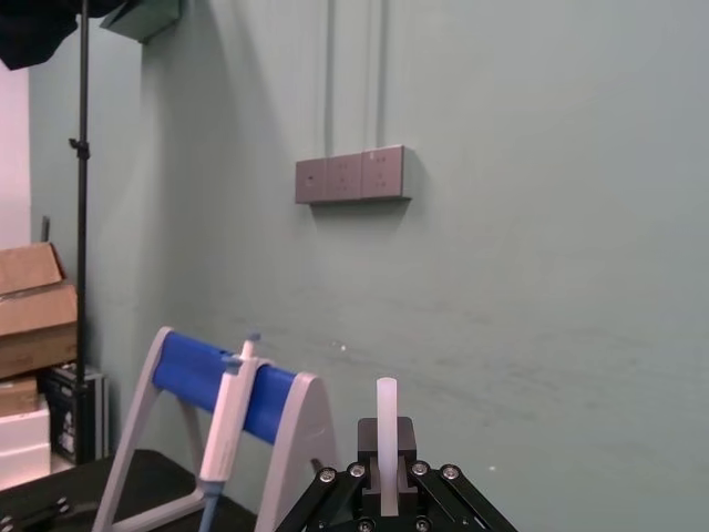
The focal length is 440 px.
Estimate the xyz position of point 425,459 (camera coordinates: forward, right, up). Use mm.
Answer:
(758, 117, -325)

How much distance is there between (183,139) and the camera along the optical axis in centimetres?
124.3

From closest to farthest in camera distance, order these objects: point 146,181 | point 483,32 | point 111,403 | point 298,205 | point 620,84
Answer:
1. point 620,84
2. point 483,32
3. point 298,205
4. point 146,181
5. point 111,403

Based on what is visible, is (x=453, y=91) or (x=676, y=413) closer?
(x=676, y=413)

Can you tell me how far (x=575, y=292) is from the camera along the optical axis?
1.997ft

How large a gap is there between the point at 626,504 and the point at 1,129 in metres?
2.755

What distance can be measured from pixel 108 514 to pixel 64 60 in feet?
6.577

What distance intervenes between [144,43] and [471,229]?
128.7 cm

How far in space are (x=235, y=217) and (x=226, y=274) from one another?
5.78 inches

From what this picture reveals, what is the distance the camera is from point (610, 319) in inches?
22.90

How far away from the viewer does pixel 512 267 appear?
0.663 meters

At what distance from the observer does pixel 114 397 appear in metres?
1.552

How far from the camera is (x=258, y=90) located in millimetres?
1029

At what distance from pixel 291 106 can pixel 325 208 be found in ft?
0.836

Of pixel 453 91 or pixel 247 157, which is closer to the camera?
pixel 453 91

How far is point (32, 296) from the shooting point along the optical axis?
152.4cm

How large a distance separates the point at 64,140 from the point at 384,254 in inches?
70.10

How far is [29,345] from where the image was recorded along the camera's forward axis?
59.95 inches

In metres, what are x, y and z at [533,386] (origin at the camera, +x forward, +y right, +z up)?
(0.645, 0.259, -0.168)

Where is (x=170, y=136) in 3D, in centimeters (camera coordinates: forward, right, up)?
(129.1, -56.2, 40.6)

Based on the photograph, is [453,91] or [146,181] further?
[146,181]

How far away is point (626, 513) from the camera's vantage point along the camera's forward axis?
22.49 inches

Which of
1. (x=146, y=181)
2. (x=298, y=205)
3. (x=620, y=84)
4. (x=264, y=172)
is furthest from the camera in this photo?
(x=146, y=181)
